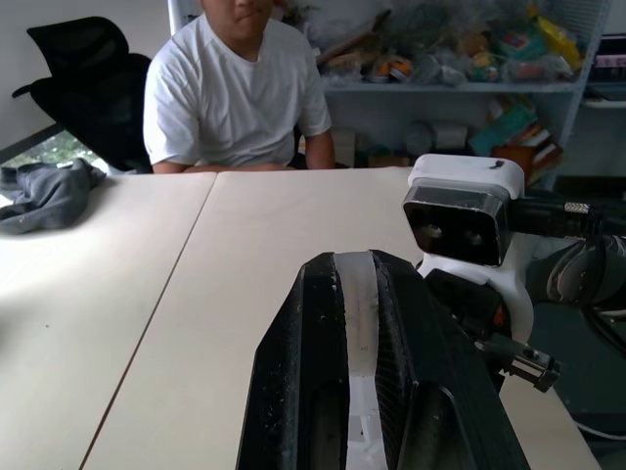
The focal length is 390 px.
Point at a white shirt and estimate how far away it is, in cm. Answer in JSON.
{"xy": [220, 108], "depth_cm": 95.1}
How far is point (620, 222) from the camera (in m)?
0.140
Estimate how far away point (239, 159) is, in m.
1.046
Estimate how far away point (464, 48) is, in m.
1.450
